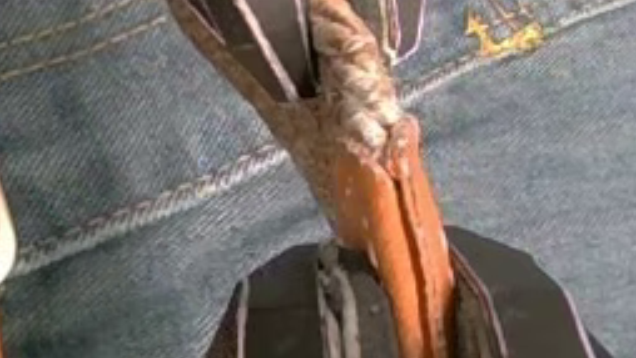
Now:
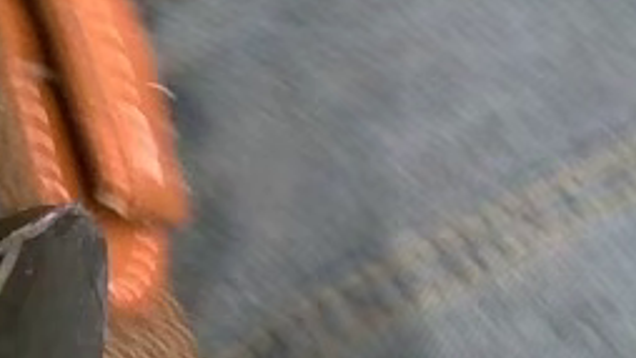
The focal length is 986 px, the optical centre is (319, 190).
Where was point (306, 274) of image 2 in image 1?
out of view
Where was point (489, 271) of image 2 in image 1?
out of view
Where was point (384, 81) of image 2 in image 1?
out of view
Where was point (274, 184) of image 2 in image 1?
out of view
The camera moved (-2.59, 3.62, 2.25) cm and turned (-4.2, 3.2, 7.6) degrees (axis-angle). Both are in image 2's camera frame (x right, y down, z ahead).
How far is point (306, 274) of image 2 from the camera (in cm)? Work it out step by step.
Match in image 1: out of view, so can't triangulate
Estimated depth ≈ 14.6 cm
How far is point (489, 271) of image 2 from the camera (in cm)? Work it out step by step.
Match in image 1: out of view, so can't triangulate
Estimated depth ≈ 15.7 cm
